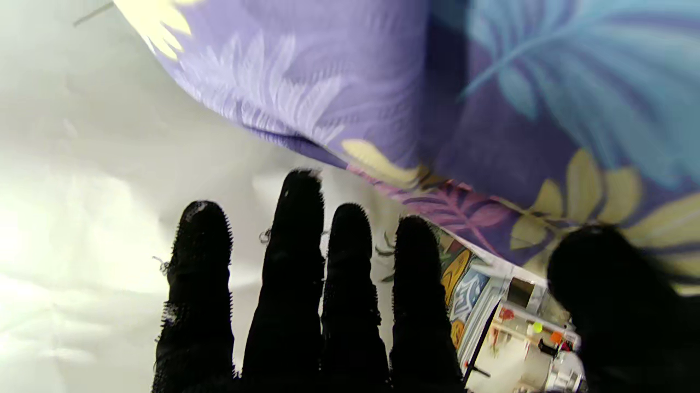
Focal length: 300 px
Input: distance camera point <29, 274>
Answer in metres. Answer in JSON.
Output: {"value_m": 0.444}
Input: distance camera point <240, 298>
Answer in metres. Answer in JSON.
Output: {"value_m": 0.716}
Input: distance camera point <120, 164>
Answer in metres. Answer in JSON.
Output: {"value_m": 0.468}
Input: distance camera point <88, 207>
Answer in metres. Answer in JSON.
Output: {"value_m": 0.456}
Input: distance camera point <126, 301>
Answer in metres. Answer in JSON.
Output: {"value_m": 0.561}
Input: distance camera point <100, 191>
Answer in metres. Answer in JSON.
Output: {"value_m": 0.459}
